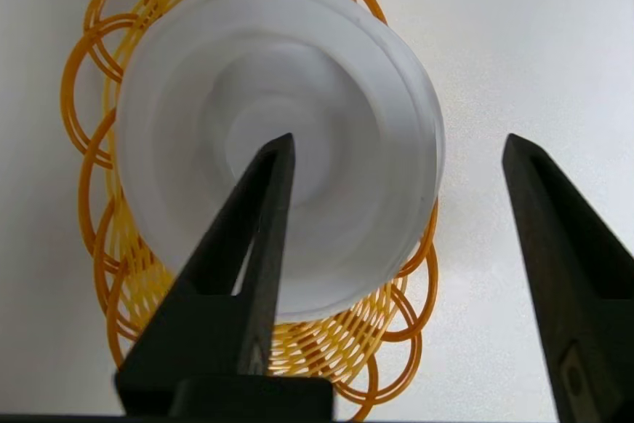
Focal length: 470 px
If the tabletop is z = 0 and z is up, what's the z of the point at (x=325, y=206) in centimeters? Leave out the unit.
7.1

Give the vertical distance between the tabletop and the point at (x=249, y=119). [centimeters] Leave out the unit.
6.3

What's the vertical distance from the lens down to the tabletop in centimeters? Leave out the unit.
22.1

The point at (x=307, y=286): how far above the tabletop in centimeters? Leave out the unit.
7.8

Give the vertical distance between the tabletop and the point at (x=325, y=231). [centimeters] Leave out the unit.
7.4

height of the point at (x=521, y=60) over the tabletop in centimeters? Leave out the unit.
0.0

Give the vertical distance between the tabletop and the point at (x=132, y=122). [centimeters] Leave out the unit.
6.5

